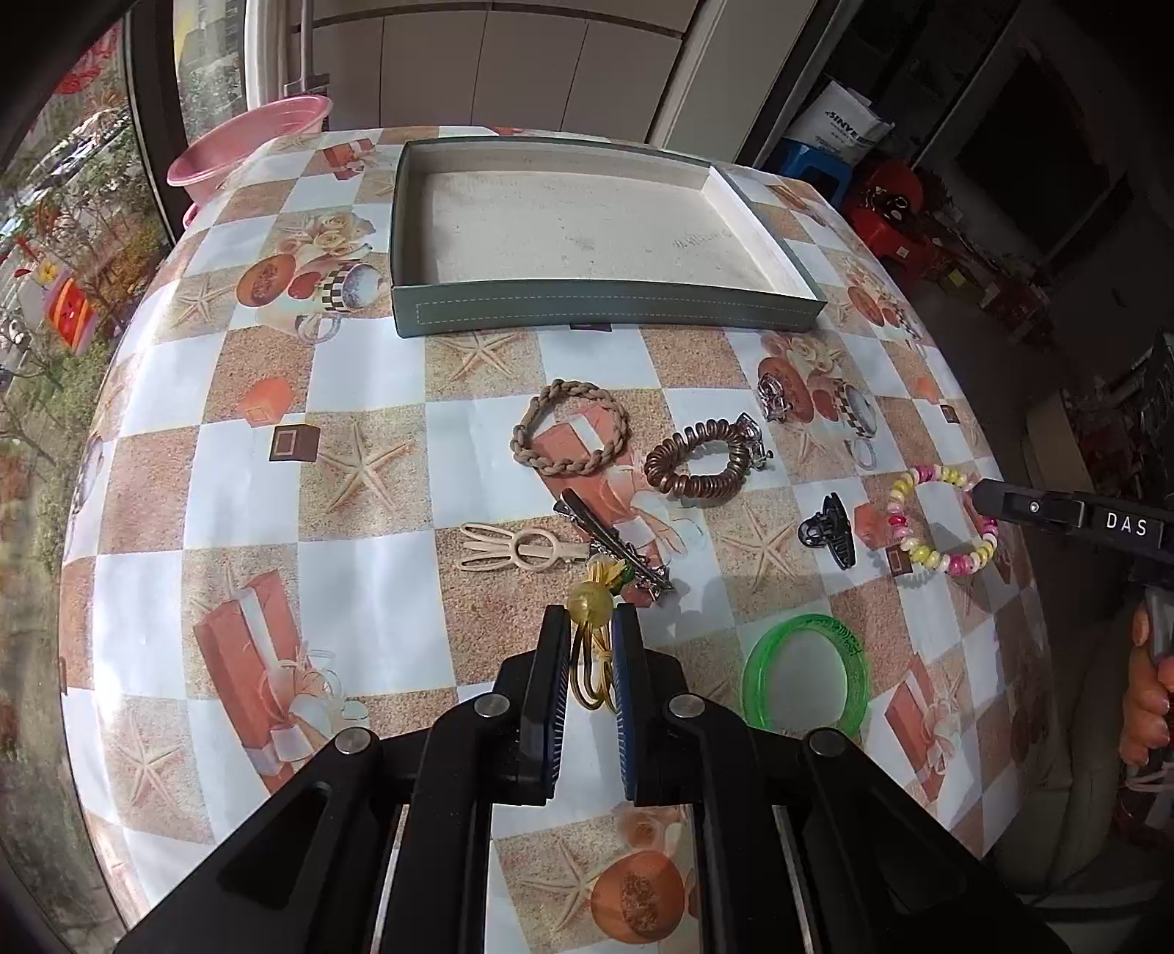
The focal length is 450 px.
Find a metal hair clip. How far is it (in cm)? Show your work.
Pixel: (605, 541)
Endpoints: (557, 500), (667, 590)
Apparent size = sqrt((667 - 557)^2 + (590 - 500)^2) = 142 px
True size ≈ 6.4 cm
Distance = focal length * true size / apparent size = 450 * 6.4 / 142 = 20.3 cm
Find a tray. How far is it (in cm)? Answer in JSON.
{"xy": [519, 230], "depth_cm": 27.5}
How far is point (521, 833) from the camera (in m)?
0.15
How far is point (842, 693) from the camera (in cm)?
20.1
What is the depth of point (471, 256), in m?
0.26
